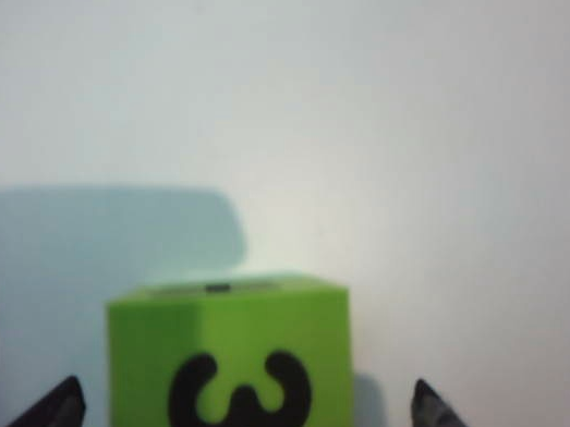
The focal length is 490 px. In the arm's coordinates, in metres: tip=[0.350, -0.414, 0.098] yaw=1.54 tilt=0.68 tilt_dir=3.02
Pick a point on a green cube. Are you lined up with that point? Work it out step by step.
Green cube: pixel (234, 369)
Going straight down, the gripper lands at: (245, 388)
Offset right in the picture ≈ -0.003 m
Offset up in the picture ≈ 0.004 m
Picture right, in the arm's axes = (cos(yaw), sin(yaw)) = (cos(1.54), sin(1.54)) = (0.031, 1.000)
Picture up, in the arm's axes = (-sin(yaw), cos(yaw)) = (-1.000, 0.031)
Move = offset right · picture right + offset up · picture up = -0.003 · (0.031, 1.000) + 0.004 · (-1.000, 0.031) = (-0.004, -0.003) m
New position = tip + move = (0.350, -0.414) + (-0.004, -0.003) = (0.346, -0.417) m
Distance to move = √((-0.004)² + (-0.003)²) = 0.005 m
Lined up (within 0.02 m)? 0.005 < 0.02, so yes
